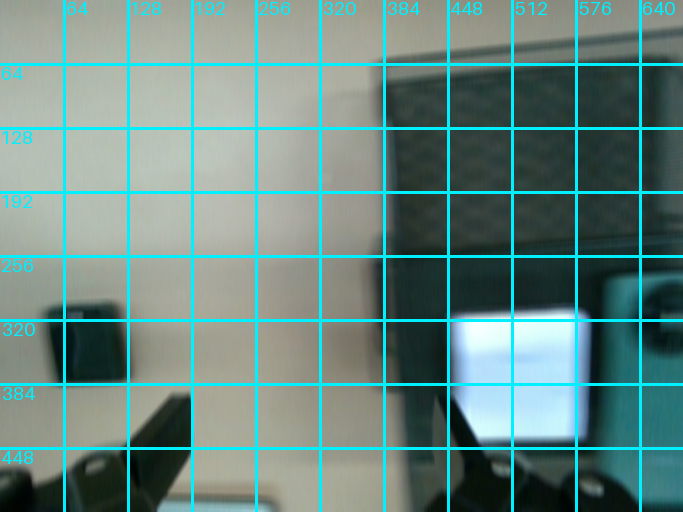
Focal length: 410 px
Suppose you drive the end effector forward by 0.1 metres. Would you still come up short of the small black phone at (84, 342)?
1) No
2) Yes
2)
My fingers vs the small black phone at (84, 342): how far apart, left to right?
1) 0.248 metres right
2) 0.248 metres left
2)
